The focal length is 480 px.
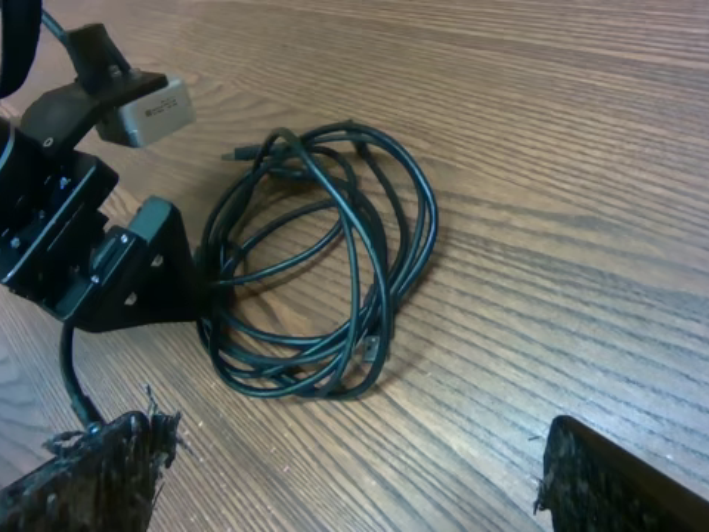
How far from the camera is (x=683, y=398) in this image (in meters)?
0.186

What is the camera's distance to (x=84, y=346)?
0.350 meters

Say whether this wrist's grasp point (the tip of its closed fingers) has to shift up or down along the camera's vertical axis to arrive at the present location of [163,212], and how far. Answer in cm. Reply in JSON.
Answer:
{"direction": "up", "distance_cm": 5.9}

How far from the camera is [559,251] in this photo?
0.230 metres

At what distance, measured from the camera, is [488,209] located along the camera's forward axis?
0.255m

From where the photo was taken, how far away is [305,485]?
23.7 centimetres

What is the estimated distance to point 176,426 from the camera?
28.4 cm

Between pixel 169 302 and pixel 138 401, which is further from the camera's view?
pixel 138 401

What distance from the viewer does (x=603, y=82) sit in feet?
0.841

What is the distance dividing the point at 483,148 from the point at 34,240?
226 millimetres

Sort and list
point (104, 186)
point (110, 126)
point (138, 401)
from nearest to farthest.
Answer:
point (104, 186), point (110, 126), point (138, 401)

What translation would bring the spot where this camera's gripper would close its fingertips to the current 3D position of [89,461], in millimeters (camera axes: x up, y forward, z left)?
(5, -24, 40)

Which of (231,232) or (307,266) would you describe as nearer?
(307,266)

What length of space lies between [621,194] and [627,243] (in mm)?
26

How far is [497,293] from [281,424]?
0.132 m

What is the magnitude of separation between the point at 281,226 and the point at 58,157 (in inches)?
5.21

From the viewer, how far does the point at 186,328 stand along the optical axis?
314 mm

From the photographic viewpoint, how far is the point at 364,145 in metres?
0.309

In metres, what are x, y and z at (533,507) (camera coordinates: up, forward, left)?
(-0.098, 0.192, -0.073)

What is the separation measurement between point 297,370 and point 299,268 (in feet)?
0.208

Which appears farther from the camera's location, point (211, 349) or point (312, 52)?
point (312, 52)

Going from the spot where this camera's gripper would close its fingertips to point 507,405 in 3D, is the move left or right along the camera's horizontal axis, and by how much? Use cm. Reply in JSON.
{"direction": "right", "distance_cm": 6.7}

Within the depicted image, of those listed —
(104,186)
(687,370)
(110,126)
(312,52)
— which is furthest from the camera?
(312,52)

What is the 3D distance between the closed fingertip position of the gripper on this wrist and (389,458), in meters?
0.143

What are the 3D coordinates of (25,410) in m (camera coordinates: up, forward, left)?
(-0.105, 0.349, 0.240)

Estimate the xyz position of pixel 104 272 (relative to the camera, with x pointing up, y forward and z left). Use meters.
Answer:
(-0.003, 0.209, 0.109)
